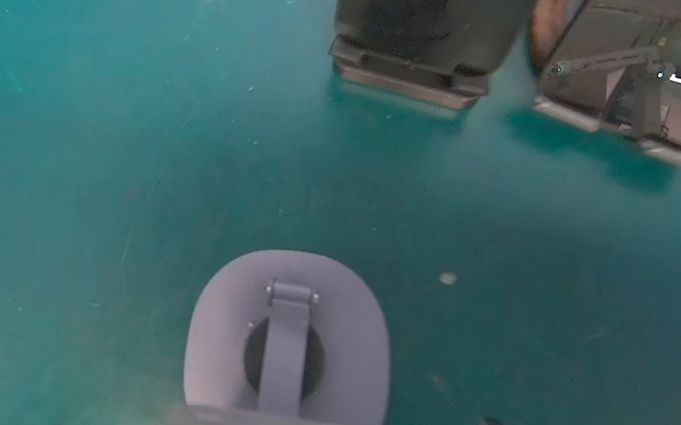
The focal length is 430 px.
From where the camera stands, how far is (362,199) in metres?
0.20

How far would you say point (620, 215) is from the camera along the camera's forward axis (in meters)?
0.21

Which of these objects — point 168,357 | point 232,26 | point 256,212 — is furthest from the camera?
point 232,26

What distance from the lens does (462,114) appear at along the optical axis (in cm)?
21.7

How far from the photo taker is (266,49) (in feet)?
0.71

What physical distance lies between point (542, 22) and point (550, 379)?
15.1 cm

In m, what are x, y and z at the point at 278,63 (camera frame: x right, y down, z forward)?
(-0.033, -0.072, 0.216)

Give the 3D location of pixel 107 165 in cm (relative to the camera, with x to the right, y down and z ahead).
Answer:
(-11.5, -2.2, 19.4)

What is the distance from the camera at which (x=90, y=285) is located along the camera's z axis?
0.18 metres

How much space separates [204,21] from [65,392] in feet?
0.60

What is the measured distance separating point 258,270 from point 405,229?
0.221ft

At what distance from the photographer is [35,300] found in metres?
0.17

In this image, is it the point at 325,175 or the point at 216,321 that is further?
the point at 325,175

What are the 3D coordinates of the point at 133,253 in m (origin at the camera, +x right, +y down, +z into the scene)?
(-0.096, 0.018, 0.185)

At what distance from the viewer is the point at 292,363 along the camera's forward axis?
0.17 meters

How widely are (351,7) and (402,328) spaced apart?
5.04 inches

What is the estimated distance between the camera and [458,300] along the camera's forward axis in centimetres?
19.3

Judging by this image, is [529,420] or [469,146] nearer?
[529,420]

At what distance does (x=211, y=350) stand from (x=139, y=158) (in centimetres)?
9.3

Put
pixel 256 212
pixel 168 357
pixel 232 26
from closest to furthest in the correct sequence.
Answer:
pixel 168 357 < pixel 256 212 < pixel 232 26

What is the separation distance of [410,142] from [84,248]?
0.525 feet

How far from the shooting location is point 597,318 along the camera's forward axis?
196mm

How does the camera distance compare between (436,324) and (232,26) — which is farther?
(232,26)
